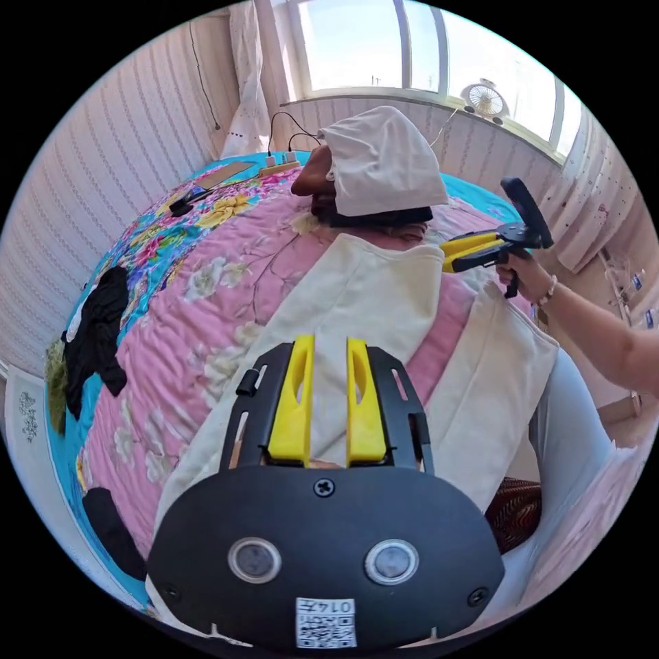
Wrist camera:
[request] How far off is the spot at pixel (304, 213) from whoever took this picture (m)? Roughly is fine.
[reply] Around 0.57 m
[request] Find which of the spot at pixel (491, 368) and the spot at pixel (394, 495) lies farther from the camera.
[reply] The spot at pixel (491, 368)
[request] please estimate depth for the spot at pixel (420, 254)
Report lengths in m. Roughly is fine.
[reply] Around 0.35 m
